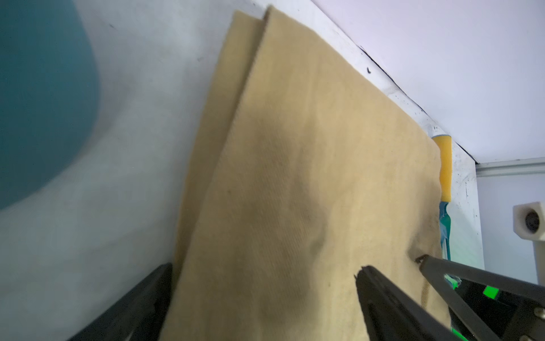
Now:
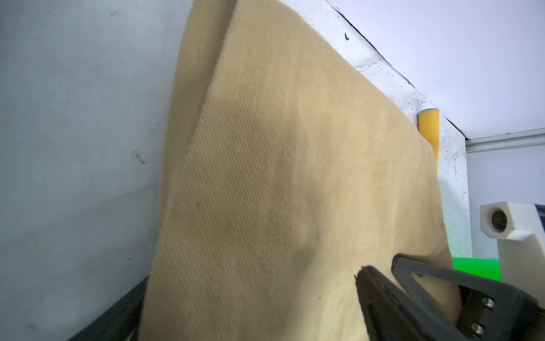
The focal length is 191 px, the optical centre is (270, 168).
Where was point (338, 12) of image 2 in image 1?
[362, 50]
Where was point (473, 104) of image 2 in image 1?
[484, 131]
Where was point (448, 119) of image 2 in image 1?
[459, 144]
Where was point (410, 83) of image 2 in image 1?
[423, 111]
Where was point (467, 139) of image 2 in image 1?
[477, 163]
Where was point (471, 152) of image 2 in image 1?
[481, 176]
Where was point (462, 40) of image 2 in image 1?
[473, 77]
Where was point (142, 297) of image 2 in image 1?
on the gripper
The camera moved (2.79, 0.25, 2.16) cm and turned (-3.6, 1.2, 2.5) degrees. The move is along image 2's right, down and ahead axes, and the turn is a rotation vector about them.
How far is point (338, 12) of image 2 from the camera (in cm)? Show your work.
In image 1: (362, 50)
Lens distortion: small, but non-square pixels can throw off triangulation
Depth ≈ 20.5 cm
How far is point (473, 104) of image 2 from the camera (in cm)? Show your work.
In image 1: (484, 131)
Lens distortion: small
Without the rotation = (484, 131) rotated by (3.6, -1.2, -2.5) degrees = (476, 110)
Shift in y = 110 - 104 = 6 px, too small to triangulate
Depth ≈ 34.0 cm
